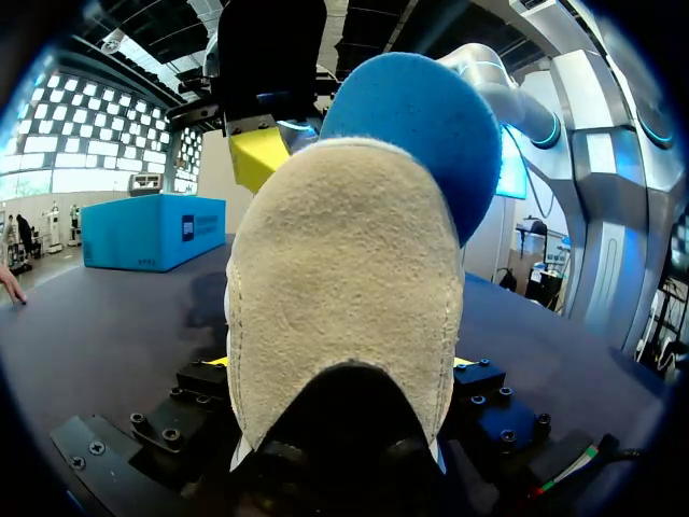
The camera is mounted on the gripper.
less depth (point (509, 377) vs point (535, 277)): Point (509, 377).
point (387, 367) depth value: 44 mm.
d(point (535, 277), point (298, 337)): 2715 mm.
